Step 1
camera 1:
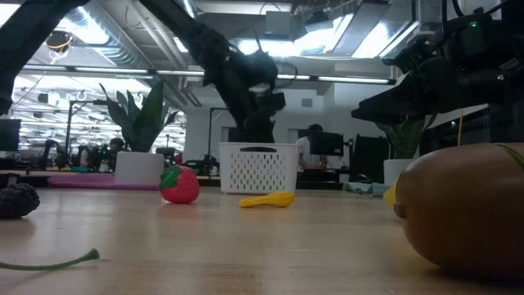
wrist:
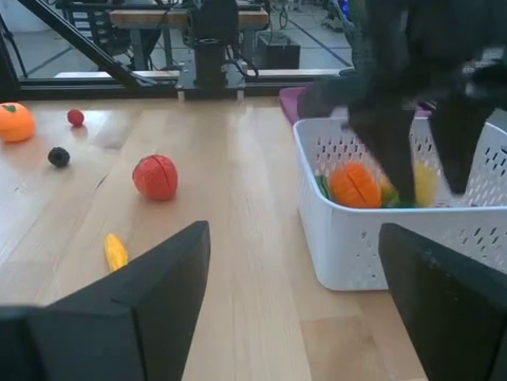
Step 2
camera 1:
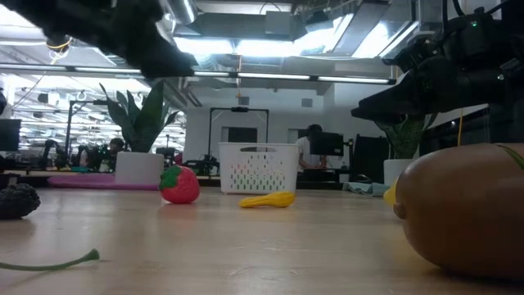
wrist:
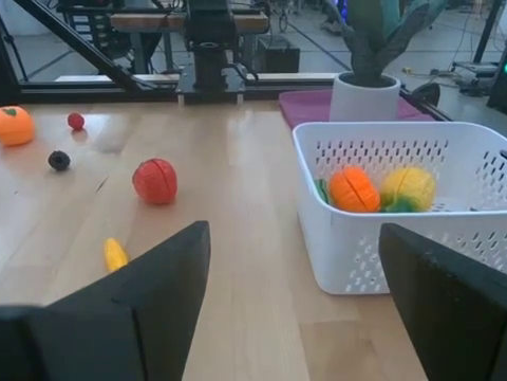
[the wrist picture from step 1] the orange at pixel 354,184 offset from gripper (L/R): Right by 74mm
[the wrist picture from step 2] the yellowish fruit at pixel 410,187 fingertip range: 245mm
